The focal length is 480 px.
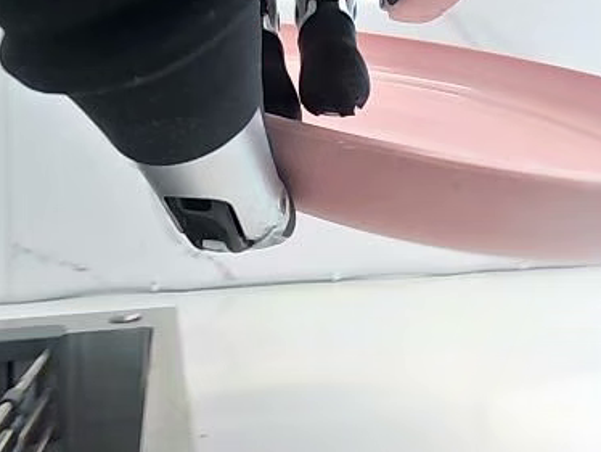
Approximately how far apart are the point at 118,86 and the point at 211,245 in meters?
0.050

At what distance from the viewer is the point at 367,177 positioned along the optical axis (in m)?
0.095

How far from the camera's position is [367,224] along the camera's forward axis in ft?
0.343

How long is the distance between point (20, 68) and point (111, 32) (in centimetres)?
1.5

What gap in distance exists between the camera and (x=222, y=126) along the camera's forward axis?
0.236ft

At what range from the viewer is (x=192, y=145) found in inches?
2.86

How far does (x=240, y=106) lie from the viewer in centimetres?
7.1

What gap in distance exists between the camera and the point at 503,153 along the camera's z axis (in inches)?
7.24

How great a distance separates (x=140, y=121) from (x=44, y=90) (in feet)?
0.044

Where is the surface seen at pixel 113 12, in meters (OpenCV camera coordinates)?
(-0.019, -0.022, 0.047)

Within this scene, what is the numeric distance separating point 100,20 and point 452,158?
0.065 m

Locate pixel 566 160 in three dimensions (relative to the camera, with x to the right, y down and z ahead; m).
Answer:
(0.087, -0.023, 0.175)

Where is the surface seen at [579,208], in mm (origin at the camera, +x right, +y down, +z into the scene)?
(47, -3, 92)

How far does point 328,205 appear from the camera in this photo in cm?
10.3

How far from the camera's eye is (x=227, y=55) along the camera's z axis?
60 mm

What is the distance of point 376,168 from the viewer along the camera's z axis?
0.307 ft

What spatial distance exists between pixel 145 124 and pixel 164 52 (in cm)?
1.6
